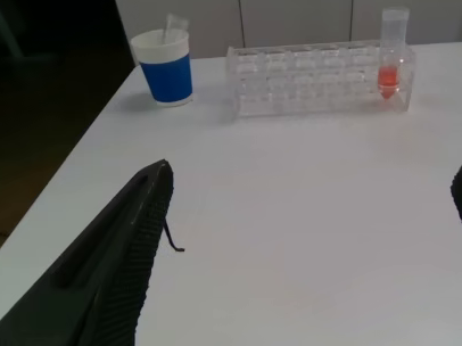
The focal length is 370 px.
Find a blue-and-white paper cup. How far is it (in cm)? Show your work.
Position in the image: (164, 59)
Edge pixels: (159, 29), (164, 104)
Size in the image = √((164 - 159)² + (104 - 29)²) = 75 px
True size ≈ 10.8 cm
Distance from the camera = focal length × true size / size in the image = 370 × 10.8 / 75 = 53.3 cm
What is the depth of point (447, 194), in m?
0.36
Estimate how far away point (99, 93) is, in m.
2.42
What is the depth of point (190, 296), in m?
0.29
